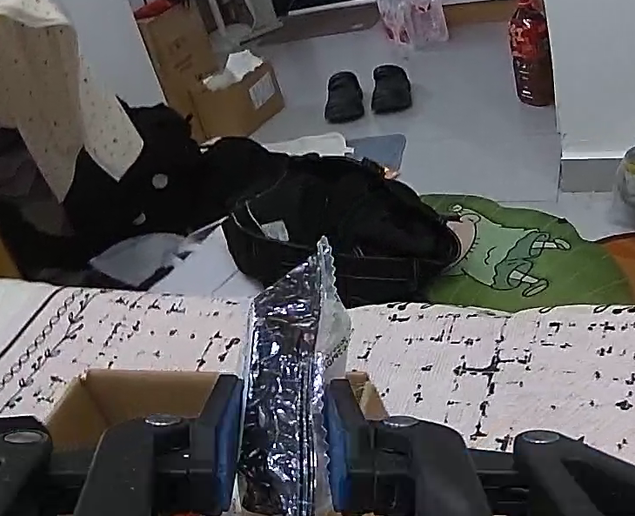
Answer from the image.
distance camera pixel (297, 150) Roughly 1.70 m.
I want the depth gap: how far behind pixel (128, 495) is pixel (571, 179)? Roughly 1.20 m.
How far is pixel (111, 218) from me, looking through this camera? Roughly 1.42 m.
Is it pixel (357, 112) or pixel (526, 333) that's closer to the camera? Pixel (526, 333).
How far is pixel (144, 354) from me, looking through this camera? Roughly 0.46 m.
